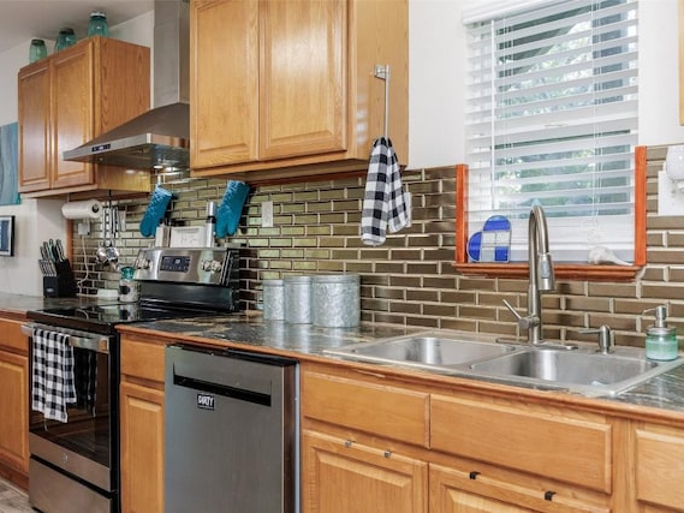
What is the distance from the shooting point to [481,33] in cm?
230

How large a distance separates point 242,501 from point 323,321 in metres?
0.72

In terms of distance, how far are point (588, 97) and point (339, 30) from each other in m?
0.84

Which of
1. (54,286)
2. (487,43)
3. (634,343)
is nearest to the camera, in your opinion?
(634,343)

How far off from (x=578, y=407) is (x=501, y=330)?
860mm

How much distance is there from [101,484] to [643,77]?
2.38 metres

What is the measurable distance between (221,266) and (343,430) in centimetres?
133

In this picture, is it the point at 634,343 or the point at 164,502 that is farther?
the point at 164,502

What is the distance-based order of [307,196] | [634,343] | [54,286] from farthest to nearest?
[54,286] → [307,196] → [634,343]

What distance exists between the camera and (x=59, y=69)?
3.63m

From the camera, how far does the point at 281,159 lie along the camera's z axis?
245 centimetres

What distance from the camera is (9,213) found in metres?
4.42

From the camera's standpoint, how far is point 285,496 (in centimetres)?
186

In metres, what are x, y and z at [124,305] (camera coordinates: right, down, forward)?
(-1.11, 0.25, 3.31)

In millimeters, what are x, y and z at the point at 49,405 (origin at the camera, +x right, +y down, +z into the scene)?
(-1232, 629, 2722)

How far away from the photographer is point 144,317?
2.70m

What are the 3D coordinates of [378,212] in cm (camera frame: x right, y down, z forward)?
(12, -15, 225)

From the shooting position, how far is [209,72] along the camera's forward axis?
268cm

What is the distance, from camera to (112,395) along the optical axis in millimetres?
2501

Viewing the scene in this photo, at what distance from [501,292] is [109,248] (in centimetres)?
242

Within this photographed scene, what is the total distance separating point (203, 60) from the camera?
2707mm

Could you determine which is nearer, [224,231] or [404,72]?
[404,72]

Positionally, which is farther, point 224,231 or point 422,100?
point 224,231
